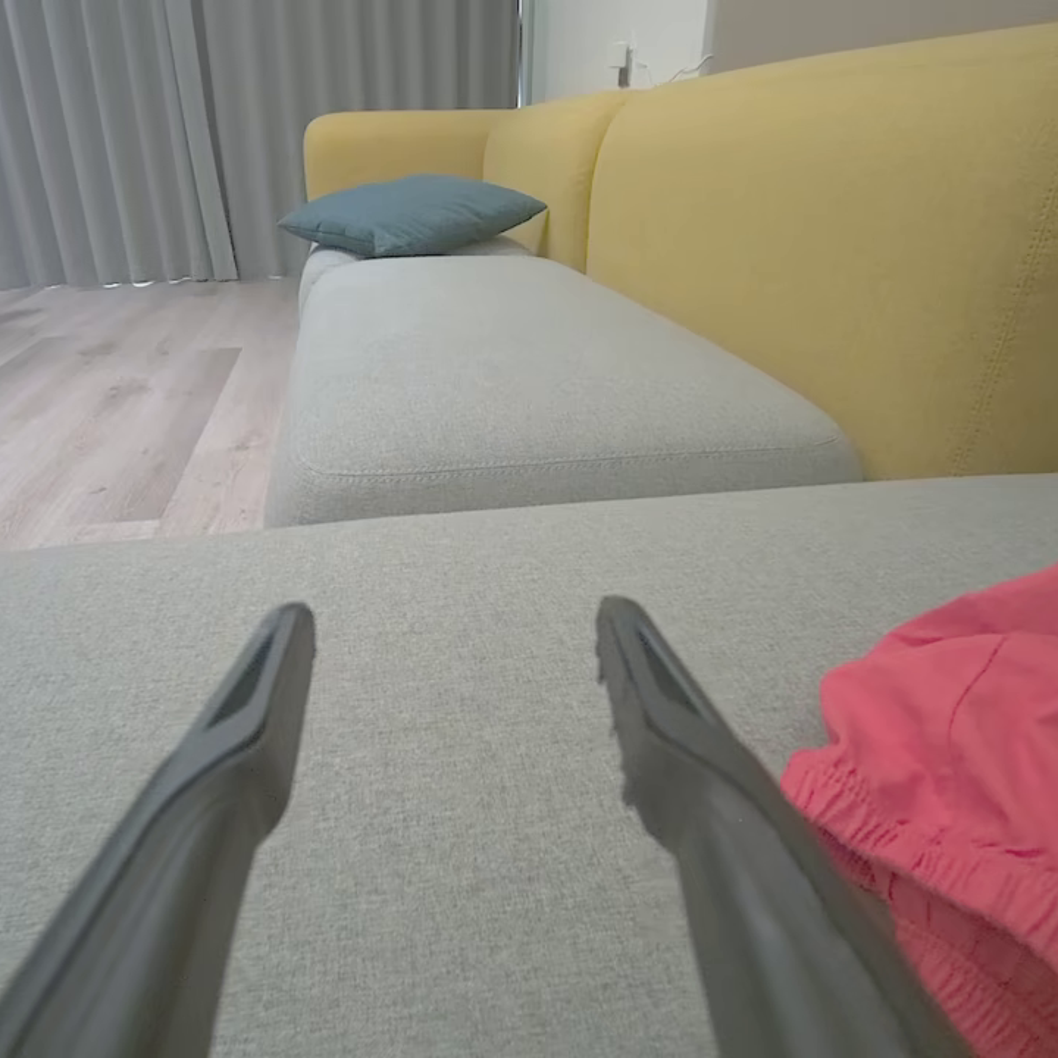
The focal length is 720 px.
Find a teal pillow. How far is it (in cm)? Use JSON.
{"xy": [422, 215], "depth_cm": 158.7}
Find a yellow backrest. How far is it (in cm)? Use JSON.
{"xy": [983, 222], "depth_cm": 57.3}
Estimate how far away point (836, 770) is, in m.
0.212
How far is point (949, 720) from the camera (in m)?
0.210
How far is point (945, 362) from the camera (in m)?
0.626
